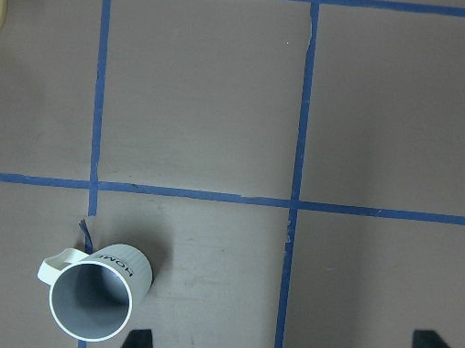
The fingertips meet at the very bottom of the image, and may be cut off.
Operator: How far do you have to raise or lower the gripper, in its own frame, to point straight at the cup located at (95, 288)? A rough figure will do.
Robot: Down: 10 centimetres
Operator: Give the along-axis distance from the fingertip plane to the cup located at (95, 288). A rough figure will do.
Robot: ~34 centimetres
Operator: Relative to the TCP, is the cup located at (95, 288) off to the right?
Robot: No
